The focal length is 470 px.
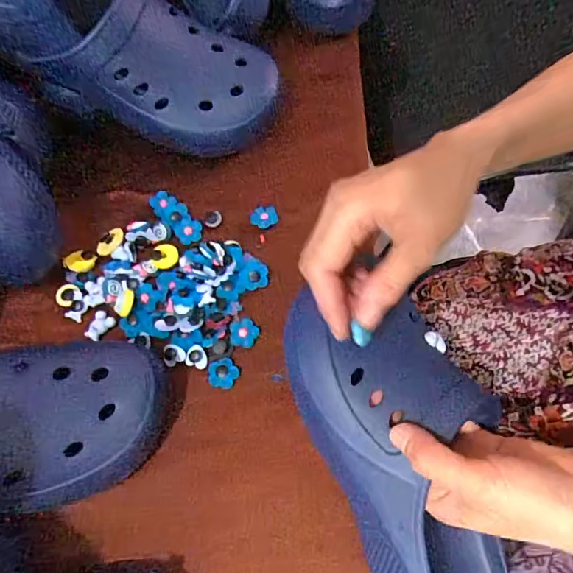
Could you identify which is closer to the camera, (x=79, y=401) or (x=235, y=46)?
(x=79, y=401)

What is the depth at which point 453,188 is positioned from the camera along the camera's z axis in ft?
0.865

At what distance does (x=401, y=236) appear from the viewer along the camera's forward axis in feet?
0.857

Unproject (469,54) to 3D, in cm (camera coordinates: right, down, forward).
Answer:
(39.4, -49.7, 99.9)

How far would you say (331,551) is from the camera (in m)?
0.335

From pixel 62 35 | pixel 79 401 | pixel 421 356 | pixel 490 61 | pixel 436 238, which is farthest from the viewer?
pixel 490 61

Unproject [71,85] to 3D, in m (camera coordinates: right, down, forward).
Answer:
(-0.182, -0.171, 0.415)

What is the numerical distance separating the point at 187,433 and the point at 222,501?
0.060 metres

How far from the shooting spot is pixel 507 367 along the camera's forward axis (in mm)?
434

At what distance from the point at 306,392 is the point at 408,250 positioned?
0.112m

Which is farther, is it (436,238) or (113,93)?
(113,93)

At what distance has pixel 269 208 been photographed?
0.438 metres

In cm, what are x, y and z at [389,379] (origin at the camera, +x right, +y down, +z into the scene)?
(6.7, 6.1, 29.7)

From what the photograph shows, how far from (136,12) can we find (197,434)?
0.348m

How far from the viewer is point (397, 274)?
263 millimetres

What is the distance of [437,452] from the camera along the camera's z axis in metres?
0.243

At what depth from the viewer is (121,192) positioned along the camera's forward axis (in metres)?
0.477

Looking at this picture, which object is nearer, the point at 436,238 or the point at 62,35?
the point at 436,238

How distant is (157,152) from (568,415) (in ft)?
1.425

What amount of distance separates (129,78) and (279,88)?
13.3 centimetres

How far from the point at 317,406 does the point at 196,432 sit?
0.132 m

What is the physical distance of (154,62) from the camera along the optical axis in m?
0.411

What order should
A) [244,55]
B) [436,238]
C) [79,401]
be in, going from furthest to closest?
[244,55] → [79,401] → [436,238]
